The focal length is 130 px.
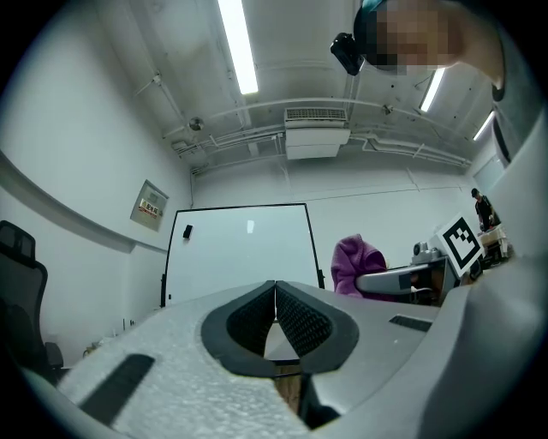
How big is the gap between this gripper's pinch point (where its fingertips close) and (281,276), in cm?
84.7

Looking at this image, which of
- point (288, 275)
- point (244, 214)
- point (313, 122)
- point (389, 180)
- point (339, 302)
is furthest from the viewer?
point (389, 180)

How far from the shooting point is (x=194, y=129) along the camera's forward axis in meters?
1.38

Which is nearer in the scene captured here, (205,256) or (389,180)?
(205,256)

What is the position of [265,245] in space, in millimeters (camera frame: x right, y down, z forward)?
(-46, 230, 963)

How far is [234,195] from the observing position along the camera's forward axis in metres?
2.08

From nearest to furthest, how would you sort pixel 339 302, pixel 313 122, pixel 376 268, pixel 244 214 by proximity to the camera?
1. pixel 339 302
2. pixel 376 268
3. pixel 244 214
4. pixel 313 122

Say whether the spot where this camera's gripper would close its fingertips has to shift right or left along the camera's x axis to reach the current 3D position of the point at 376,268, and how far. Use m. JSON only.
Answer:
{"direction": "right", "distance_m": 0.145}

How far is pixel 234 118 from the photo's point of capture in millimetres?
1735

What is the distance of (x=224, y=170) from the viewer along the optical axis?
231.1 cm

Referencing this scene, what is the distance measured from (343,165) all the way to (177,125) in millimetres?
2817

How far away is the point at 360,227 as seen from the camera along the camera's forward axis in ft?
5.37

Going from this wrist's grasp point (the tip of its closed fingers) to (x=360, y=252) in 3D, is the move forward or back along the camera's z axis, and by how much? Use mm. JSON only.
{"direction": "forward", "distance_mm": 52}

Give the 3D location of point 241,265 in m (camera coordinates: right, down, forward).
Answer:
(-0.224, 0.364, 0.890)

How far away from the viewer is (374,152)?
84.57 inches

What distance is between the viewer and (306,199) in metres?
1.92

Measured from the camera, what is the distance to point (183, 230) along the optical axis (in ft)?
3.23

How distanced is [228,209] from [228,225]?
0.15 metres

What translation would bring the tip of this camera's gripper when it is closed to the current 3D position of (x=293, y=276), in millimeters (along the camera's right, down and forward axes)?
(144, 384, 756)

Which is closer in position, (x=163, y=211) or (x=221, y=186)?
(x=163, y=211)

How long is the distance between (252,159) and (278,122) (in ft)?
2.65

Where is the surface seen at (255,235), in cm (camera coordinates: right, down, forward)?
(-12.8, 15.7, 99.5)

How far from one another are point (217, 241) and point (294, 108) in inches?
71.82

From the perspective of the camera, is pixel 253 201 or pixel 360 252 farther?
pixel 253 201

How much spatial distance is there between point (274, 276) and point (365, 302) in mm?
891

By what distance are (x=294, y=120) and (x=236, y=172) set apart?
4.265 ft

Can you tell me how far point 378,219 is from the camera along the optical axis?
5.357ft
